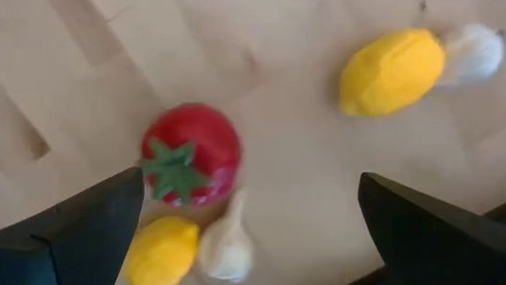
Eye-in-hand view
Question: If the gripper closed right now aiming at the lemon seen at column 159, row 256, on which side of the gripper, from the camera's view, would the lemon seen at column 159, row 256 be left behind, left or right?
Answer: left

Question: From the camera's view, which side of the gripper, left or right, is the same side the lemon seen at column 159, row 256 is on?
Answer: left

